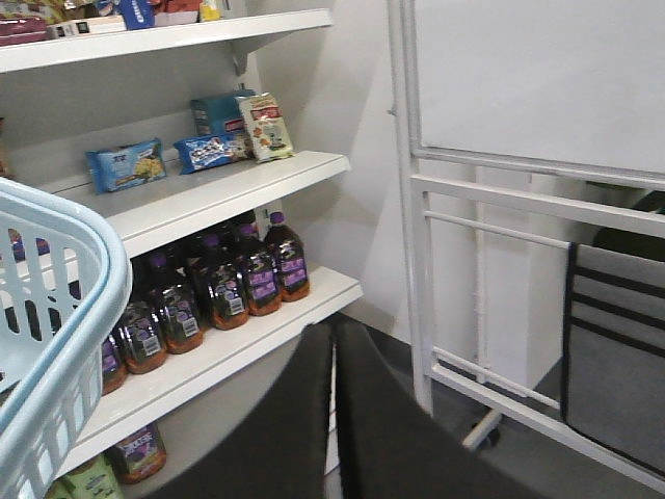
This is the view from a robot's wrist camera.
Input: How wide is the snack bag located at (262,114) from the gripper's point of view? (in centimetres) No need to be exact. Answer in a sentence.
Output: The snack bag located at (262,114) has a width of 8 cm.
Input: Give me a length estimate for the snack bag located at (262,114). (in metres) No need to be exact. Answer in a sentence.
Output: The actual length of the snack bag located at (262,114) is close to 0.14 m.
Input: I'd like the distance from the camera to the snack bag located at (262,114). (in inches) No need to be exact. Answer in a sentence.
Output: The depth of the snack bag located at (262,114) is 45 in.
